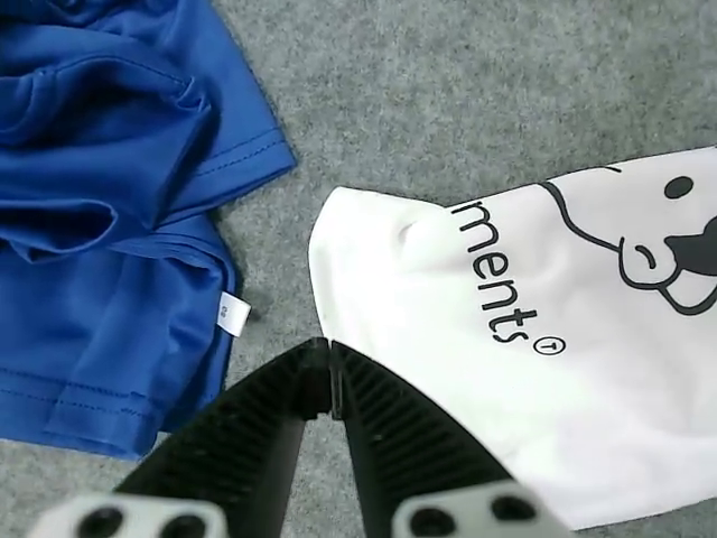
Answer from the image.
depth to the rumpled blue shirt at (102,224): 17.3 centimeters
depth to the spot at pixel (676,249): 19.5 centimeters
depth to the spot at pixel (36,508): 22.2 centimeters
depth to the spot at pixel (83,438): 19.9 centimeters
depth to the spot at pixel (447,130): 20.5 centimeters
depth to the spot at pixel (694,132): 20.0 centimeters
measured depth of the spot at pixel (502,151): 20.4 centimeters
